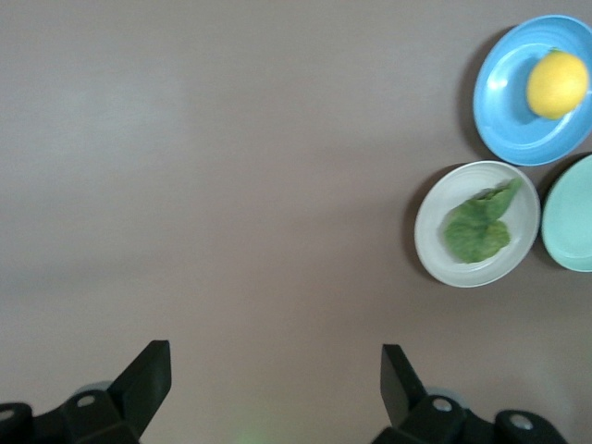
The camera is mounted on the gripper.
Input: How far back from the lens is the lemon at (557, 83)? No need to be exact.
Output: Approximately 456 mm
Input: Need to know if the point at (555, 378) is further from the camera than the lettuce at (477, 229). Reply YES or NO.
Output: YES
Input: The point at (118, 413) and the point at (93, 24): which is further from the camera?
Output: The point at (93, 24)
